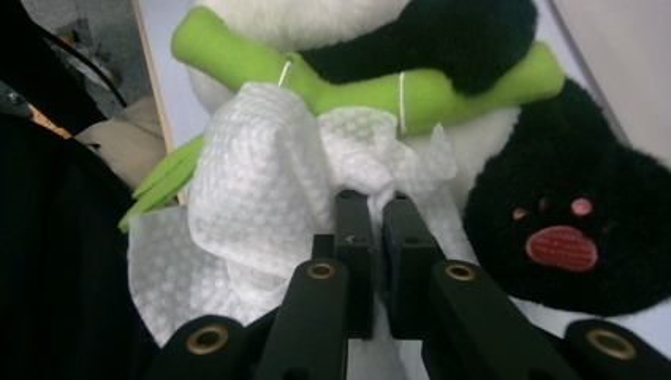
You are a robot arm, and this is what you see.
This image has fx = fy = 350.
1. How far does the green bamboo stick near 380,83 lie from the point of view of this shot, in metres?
0.141 metres
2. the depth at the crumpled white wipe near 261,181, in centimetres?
9.2 centimetres
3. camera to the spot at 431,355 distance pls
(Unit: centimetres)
7.0 centimetres
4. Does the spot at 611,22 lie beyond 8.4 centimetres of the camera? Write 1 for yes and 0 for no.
1
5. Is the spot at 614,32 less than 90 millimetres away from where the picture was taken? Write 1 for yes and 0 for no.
0
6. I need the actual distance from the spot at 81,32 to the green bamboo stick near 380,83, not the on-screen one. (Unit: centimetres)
150.0 centimetres
